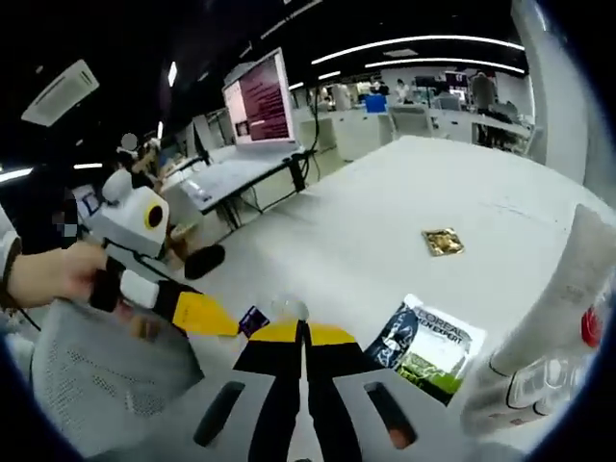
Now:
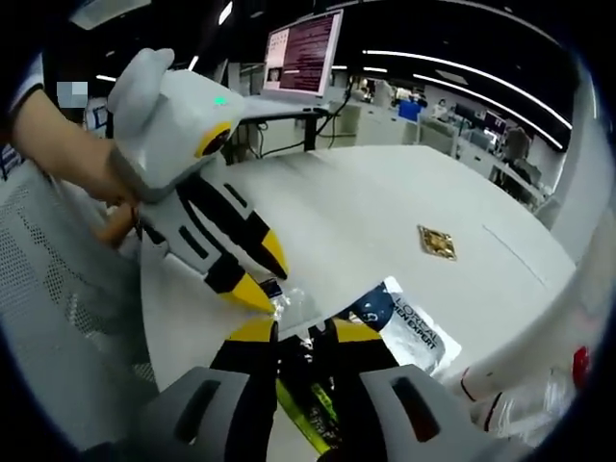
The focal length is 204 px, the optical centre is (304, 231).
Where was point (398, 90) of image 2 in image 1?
[358, 85]
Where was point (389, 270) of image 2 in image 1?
[405, 288]
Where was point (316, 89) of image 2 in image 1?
[286, 135]
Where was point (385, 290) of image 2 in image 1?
[406, 308]
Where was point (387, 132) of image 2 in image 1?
[363, 132]
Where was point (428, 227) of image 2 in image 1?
[431, 230]
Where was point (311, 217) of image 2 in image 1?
[325, 262]
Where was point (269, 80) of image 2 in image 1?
[239, 135]
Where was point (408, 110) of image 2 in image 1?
[374, 104]
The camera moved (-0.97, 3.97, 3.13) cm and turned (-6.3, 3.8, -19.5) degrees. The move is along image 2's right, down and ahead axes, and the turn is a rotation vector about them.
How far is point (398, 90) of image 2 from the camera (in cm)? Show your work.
Same point in image 1: (358, 85)
Lens distortion: too large to triangulate
Depth by eye ≈ 386.1 cm
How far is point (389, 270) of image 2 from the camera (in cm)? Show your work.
Same point in image 1: (405, 288)
Lens distortion: too large to triangulate
Depth by eye ≈ 22.1 cm
